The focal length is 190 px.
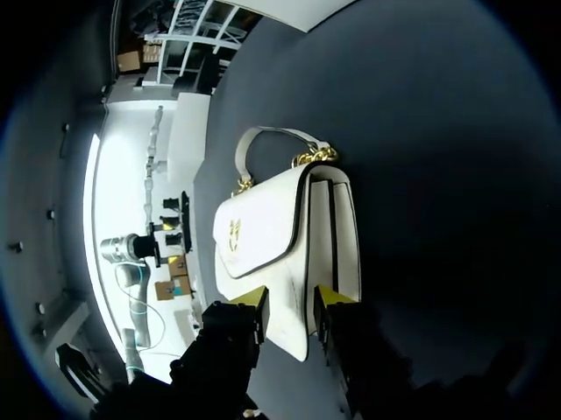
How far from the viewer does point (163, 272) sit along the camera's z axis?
2398 millimetres

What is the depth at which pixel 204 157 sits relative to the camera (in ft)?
1.963

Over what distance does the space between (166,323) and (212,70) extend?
385.7cm

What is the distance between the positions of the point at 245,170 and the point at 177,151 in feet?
1.456

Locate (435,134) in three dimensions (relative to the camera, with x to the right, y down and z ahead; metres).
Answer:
(0.088, -0.050, 0.078)

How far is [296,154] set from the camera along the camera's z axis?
0.609ft

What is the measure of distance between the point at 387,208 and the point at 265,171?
17.1 cm

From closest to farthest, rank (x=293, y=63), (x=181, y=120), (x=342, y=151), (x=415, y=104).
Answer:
(x=415, y=104) → (x=342, y=151) → (x=293, y=63) → (x=181, y=120)

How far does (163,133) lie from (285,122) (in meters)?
3.487

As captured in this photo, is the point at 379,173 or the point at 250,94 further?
the point at 250,94

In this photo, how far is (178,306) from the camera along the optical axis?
2534 millimetres

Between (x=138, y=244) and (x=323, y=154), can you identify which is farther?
(x=138, y=244)

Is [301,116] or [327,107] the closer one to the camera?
[327,107]

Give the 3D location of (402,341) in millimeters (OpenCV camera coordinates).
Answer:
(82, 91, 93)

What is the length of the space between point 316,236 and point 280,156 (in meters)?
0.122

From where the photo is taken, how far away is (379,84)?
3.99 inches

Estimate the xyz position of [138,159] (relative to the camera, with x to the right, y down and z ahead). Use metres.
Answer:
(-2.549, -0.961, 2.219)

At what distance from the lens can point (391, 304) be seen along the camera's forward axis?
106 millimetres

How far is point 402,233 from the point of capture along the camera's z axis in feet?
0.337

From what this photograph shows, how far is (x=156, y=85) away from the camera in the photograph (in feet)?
6.621

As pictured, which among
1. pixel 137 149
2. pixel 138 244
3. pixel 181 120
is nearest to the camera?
pixel 138 244

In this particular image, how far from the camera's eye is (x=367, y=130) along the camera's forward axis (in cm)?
11.8

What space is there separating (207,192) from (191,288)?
2.618 m
